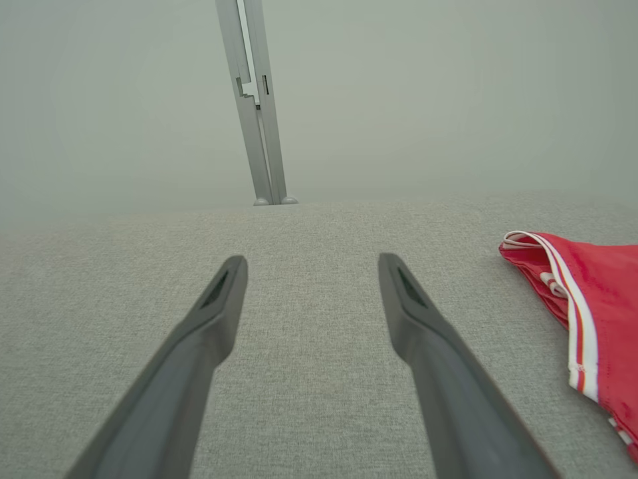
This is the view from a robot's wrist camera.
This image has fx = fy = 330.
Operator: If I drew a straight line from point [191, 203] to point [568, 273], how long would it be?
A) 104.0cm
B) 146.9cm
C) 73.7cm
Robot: C
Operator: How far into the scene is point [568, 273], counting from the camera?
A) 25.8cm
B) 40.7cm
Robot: A
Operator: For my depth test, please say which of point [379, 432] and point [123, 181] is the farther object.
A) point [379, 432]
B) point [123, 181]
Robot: B
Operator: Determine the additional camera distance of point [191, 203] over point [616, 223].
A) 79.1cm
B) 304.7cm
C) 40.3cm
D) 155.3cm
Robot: C
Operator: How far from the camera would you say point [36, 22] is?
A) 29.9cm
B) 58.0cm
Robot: B
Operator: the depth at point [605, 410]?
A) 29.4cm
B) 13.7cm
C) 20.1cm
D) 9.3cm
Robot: C
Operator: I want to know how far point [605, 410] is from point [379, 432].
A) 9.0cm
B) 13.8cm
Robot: B
